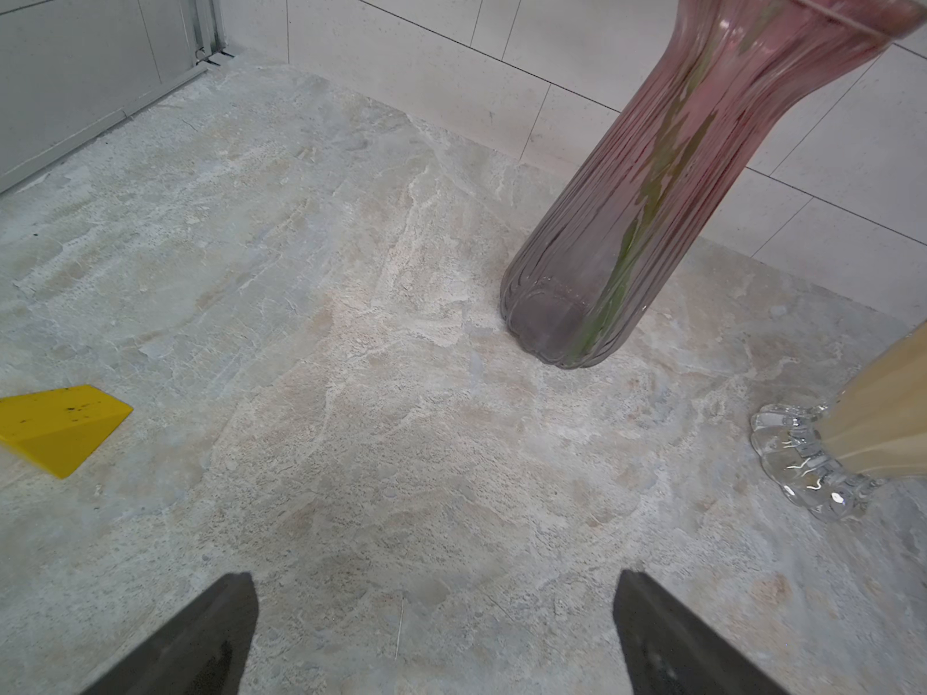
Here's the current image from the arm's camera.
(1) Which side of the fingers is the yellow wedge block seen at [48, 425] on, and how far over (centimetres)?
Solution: 16.6 centimetres left.
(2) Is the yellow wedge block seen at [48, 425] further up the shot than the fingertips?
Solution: Yes.
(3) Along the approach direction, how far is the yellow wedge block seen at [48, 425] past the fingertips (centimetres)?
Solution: About 7.4 centimetres.
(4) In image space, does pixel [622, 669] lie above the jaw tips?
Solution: No.
